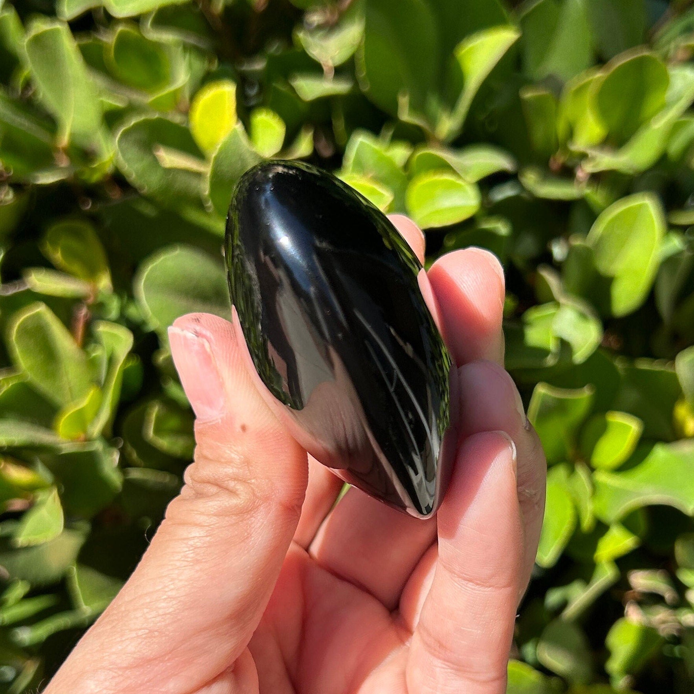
breadth of the black obsidian stone @ x=343, y=331: 34 millimetres.
the black obsidian stone @ x=343, y=331 or the green leaf @ x=65, y=83 farther away: The green leaf.
the black obsidian stone @ x=343, y=331 len: 74 millimetres.
measured depth of the yellow-green leaf @ x=213, y=114: 273 millimetres.
